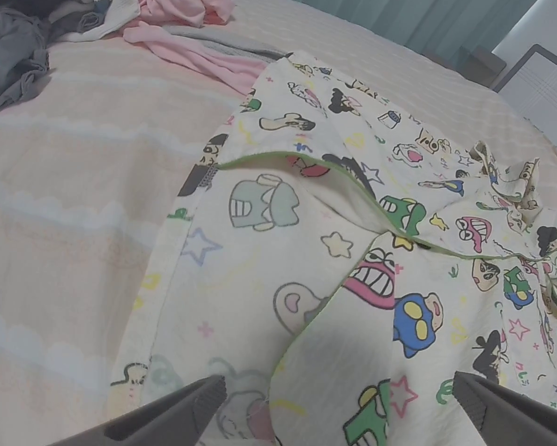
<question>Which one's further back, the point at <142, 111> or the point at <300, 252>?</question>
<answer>The point at <142, 111>.</answer>
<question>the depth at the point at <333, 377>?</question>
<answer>About 100 mm.</answer>
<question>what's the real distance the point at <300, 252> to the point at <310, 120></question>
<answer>About 126 mm.</answer>
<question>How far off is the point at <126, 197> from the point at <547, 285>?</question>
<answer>About 446 mm.</answer>
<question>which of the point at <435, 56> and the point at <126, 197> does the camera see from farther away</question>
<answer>The point at <435, 56>.</answer>
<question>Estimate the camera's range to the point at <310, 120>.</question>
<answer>About 207 mm.</answer>
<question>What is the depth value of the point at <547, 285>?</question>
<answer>About 182 mm.</answer>
